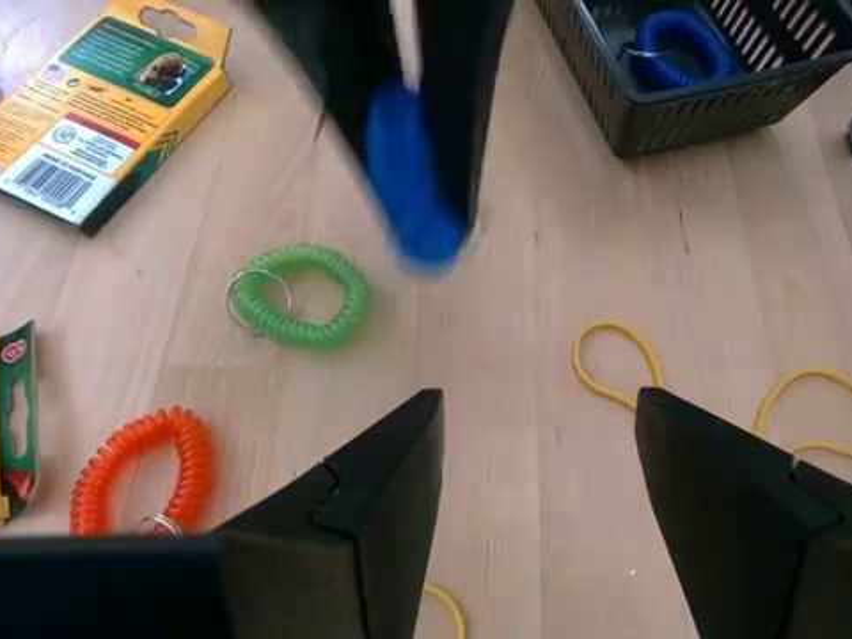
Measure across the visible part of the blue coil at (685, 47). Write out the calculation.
Actual span ≈ 4.4 cm
Endpoints: (636, 53), (722, 43)
Span in the image = √((722 - 636)² + (53 - 43)²) = 87 px
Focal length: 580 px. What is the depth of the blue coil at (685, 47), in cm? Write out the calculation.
Depth = focal length · actual span / span in the image = 580 · 4.4 / 87 = 29.3 cm
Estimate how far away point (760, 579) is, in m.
0.067
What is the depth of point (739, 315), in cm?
23.5
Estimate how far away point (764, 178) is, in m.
0.266
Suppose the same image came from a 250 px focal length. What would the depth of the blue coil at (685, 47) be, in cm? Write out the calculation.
Depth = focal length · actual span / span in the image = 250 · 4.4 / 87 = 12.6 cm
